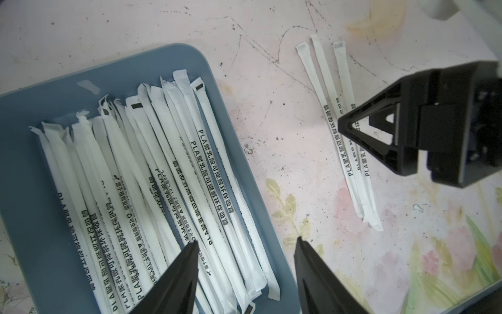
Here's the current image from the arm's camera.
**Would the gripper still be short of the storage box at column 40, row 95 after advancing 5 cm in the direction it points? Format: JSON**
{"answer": true}

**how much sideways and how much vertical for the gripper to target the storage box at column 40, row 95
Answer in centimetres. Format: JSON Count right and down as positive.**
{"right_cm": -17.4, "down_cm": -6.3}

